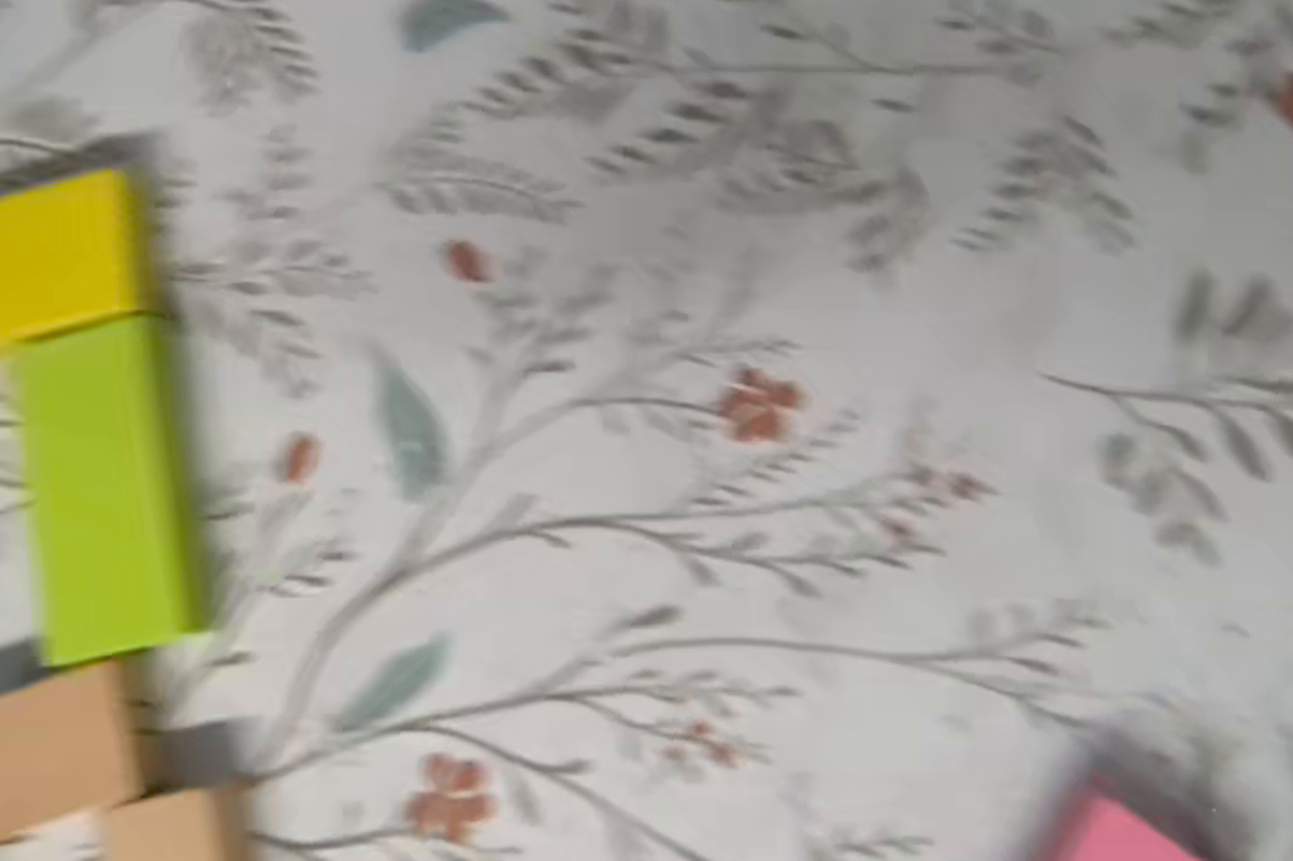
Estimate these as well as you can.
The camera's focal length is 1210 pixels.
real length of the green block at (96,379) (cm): 6
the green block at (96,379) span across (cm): 3
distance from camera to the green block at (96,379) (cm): 24
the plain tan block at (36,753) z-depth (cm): 23
